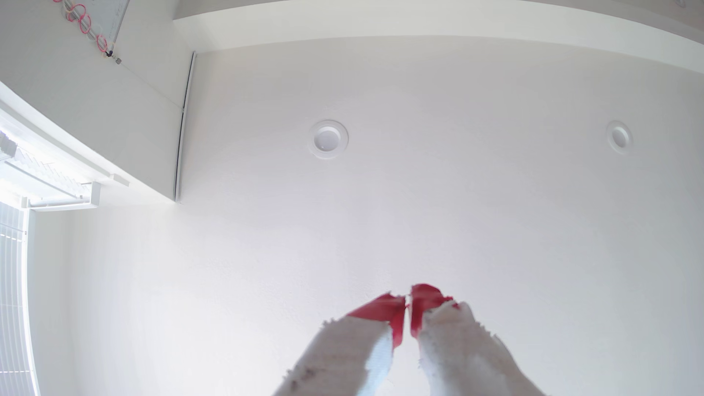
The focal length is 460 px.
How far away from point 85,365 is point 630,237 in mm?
2604

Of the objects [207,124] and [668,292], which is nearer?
[668,292]

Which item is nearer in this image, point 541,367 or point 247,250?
point 541,367

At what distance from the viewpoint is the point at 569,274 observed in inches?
62.88

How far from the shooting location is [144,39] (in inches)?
58.50

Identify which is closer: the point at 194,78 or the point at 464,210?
the point at 464,210

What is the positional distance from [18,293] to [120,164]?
84.4cm

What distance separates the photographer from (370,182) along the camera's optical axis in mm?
1751

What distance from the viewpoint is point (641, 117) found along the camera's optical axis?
170.9cm

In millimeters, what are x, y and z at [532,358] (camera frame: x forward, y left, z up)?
(1538, -618, -577)

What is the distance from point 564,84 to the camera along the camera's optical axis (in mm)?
1776

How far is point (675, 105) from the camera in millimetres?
1707

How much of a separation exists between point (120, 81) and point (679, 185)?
7.866ft

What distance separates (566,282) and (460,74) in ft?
3.173

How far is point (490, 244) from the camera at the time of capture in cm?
165.5

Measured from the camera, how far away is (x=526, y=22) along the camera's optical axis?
5.652ft

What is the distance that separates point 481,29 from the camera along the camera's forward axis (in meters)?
1.805

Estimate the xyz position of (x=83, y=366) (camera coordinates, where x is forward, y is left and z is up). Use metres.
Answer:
(1.675, 1.446, -0.803)

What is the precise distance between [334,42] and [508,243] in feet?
3.763

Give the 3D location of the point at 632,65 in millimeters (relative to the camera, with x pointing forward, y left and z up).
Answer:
(1771, -1303, 706)

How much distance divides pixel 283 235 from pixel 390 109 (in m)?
0.662
